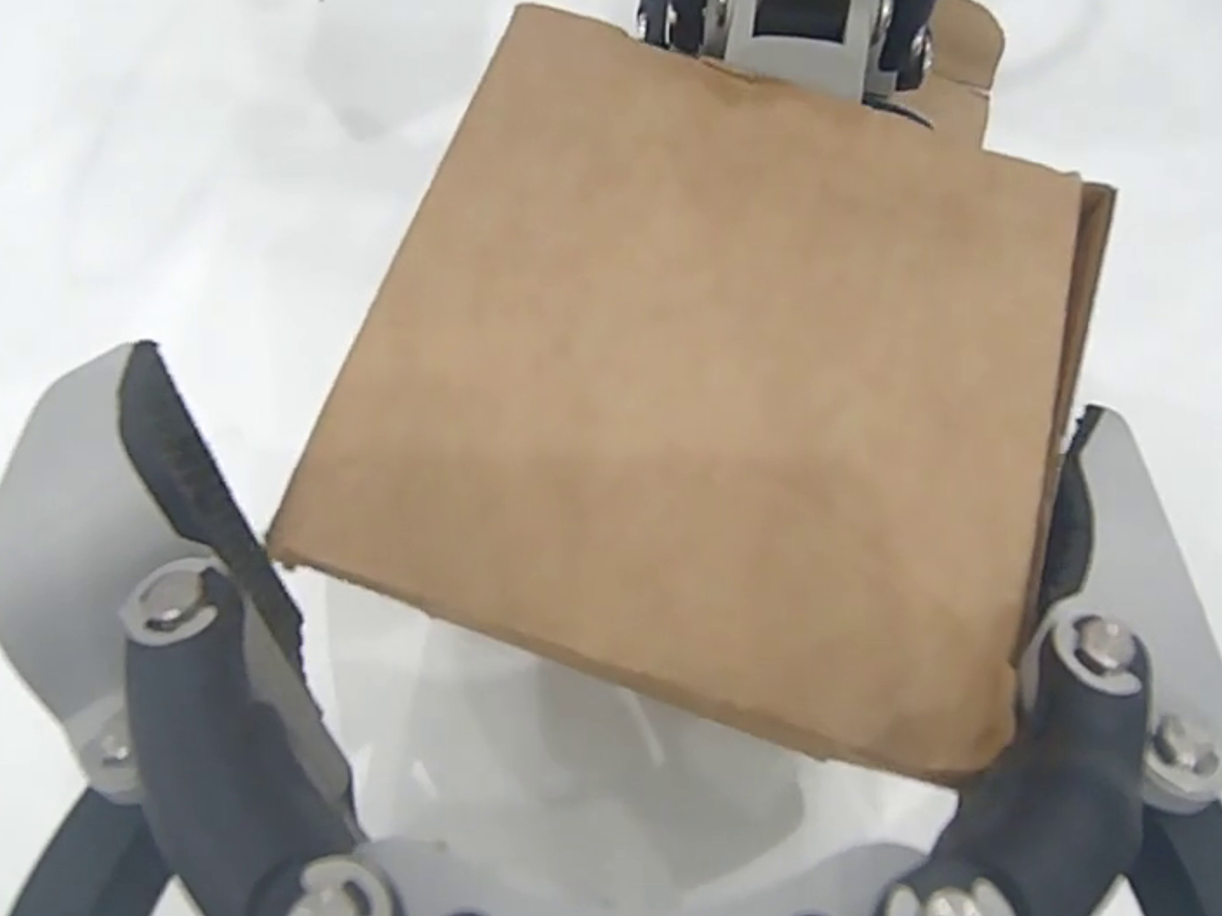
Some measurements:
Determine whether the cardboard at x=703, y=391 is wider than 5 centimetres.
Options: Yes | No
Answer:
Yes
